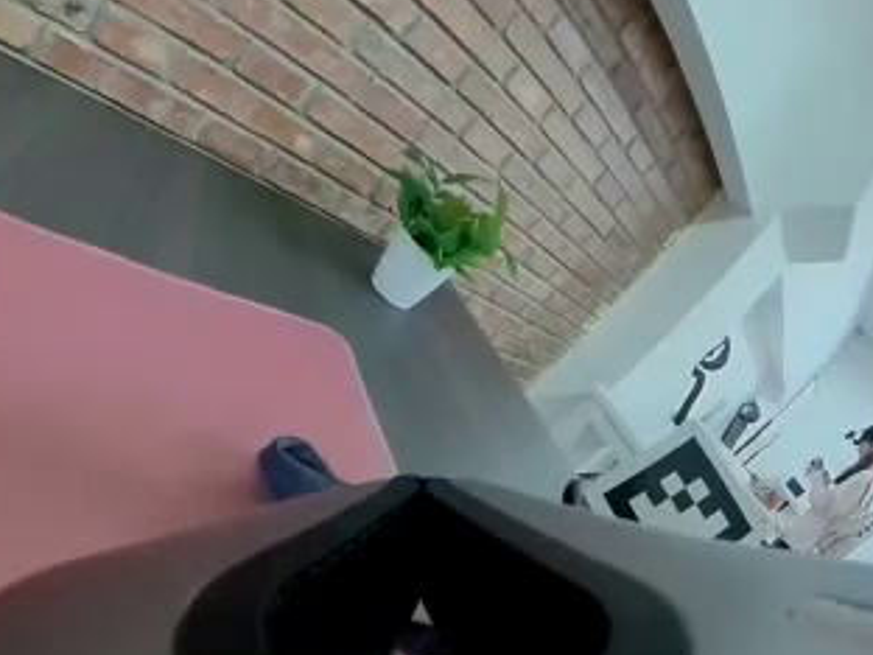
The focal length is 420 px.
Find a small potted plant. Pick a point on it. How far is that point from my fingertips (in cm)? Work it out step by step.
Where the fingertips would meet: pixel (446, 474), depth: about 11.0 cm
Small potted plant: pixel (446, 233), depth: about 59.8 cm
Ahead = object depth - fingertip depth = 59.8 - 11.0 = 48.8 cm
Right of the fingertips: about 3.3 cm
Down from the fingertips: about -12.1 cm
Distance = sqrt(ahead^2 + right^2 + down^2) = sqrt(48.8^2 + 3.3^2 + (-12.1)^2) = 50.4 cm
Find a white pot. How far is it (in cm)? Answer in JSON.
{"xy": [407, 278], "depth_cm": 59.0}
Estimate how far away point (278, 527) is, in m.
0.077
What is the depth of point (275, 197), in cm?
61.9
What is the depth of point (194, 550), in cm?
6.5
